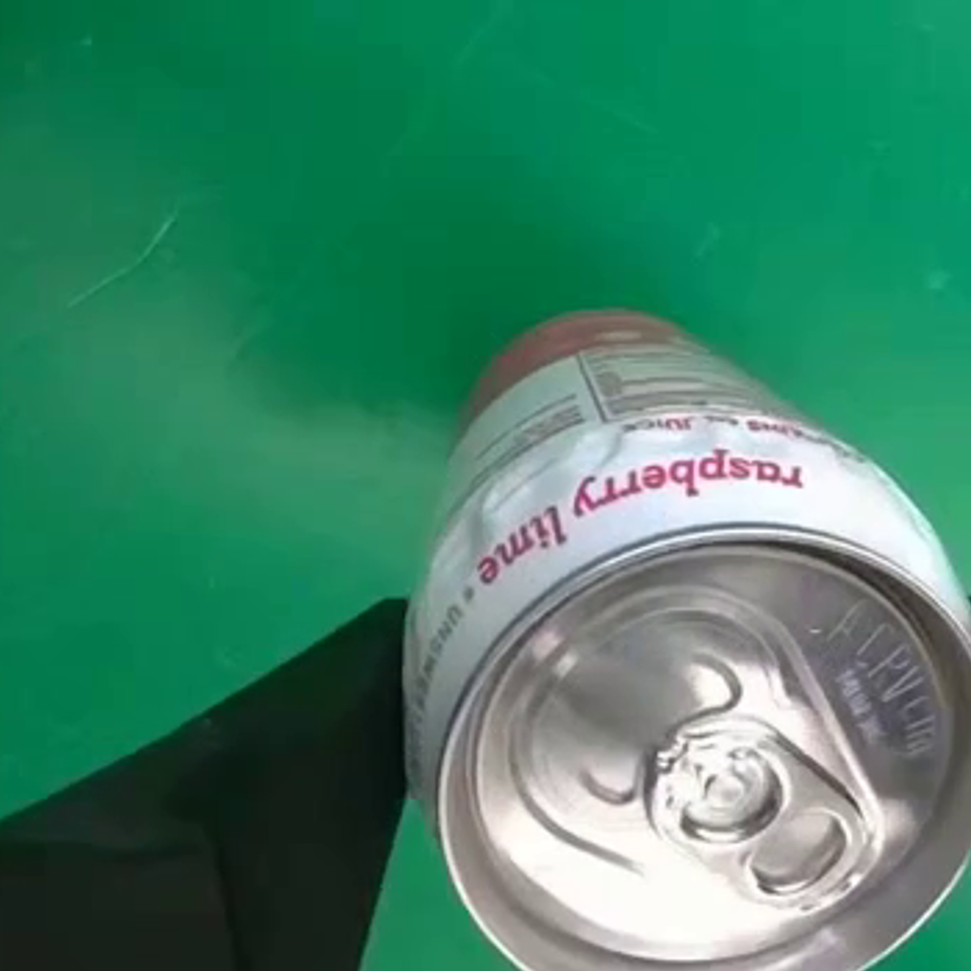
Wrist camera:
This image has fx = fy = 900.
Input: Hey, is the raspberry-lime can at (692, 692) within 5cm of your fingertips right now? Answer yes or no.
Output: Yes.
